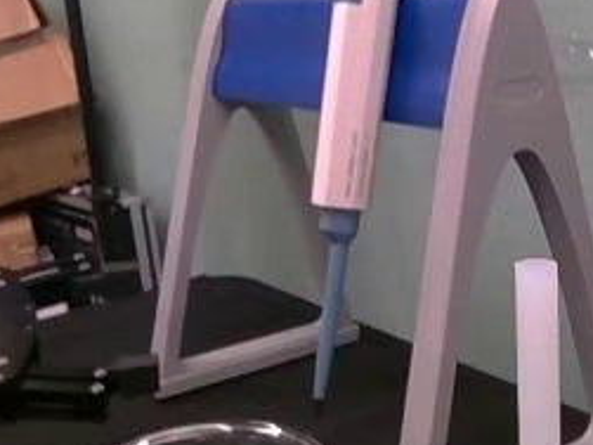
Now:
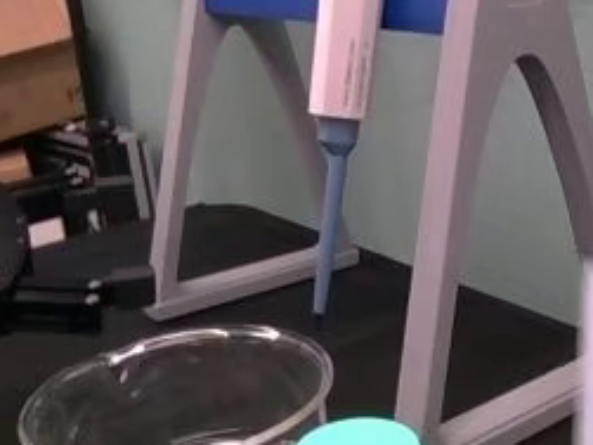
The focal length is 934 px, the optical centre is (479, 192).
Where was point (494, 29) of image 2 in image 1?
[492, 125]
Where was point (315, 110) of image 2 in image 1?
[318, 200]
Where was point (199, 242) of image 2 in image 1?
[202, 316]
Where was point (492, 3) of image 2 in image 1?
[489, 102]
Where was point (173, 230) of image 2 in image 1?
[177, 307]
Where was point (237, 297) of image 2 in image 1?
[238, 373]
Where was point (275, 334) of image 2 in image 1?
[277, 431]
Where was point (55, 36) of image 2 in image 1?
[62, 101]
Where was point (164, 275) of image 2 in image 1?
[166, 353]
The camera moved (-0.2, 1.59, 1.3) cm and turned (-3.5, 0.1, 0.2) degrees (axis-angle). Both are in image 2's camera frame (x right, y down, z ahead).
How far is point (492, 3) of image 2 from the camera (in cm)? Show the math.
In image 1: (489, 102)
Lens distortion: small
With the camera's turn undone = (489, 102) rotated by (3.5, -0.1, -0.2) degrees = (487, 44)
Parallax in y = 44 − 3 = 41 px
Pixels from centre = 44 − 192 = -148 px
Depth = (focal length × move down − pixels from centre × move ahead) / parallax = (934 × 1.59 − (-148) × 1.3) / 41 = (1485.06 − (-192.4)) / 41 = 1677.46 / 41 = 40.9 cm
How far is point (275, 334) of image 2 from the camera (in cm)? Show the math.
In image 1: (277, 431)
Lens distortion: small
With the camera's turn undone = (277, 431) rotated by (3.5, -0.1, -0.2) degrees = (279, 372)
Parallax in y = 372 − 334 = 38 px
Pixels from centre = 372 − 192 = 180 px
Depth = (focal length × move down − pixels from centre × move ahead) / parallax = (934 × 1.59 − 180 × 1.3) / 38 = (1485.06 − 234) / 38 = 1251.06 / 38 = 32.9 cm
